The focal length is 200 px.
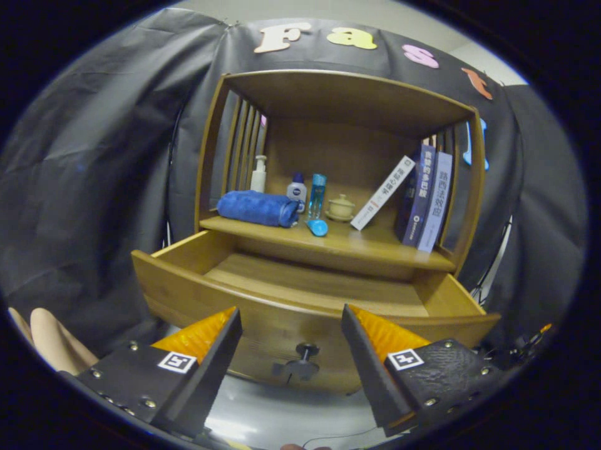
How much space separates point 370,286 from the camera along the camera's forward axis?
0.42m

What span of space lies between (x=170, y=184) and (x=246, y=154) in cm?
38.8

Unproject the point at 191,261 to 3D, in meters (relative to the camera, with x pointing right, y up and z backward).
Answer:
(-0.206, -0.078, -0.345)

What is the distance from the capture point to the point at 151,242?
635 mm

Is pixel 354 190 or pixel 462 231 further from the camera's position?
pixel 354 190

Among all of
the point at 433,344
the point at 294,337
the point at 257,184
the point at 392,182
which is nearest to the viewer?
the point at 433,344

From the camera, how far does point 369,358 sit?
0.08 meters

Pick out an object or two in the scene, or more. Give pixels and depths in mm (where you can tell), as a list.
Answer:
- wooden countertop (351, 247): 369 mm
- white pump bottle (259, 174): 591 mm
- tall clear blue bottle (317, 195)
- little lidded ceramic cup (340, 207): 559 mm
- drawer (320, 294): 384 mm
- rolled blue towel (257, 208): 417 mm

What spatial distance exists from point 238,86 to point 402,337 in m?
0.58

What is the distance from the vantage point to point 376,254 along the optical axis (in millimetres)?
348

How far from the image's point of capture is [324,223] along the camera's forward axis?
1.319 ft

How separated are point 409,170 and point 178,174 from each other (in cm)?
78.3

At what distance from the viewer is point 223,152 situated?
0.70 m

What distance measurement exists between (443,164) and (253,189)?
521mm

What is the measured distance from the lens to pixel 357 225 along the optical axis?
50.4 centimetres

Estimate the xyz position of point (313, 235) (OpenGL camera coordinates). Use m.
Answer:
(0.026, -0.025, -0.405)

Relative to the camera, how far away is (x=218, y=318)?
0.12 metres

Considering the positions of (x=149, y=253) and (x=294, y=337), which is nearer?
(x=294, y=337)
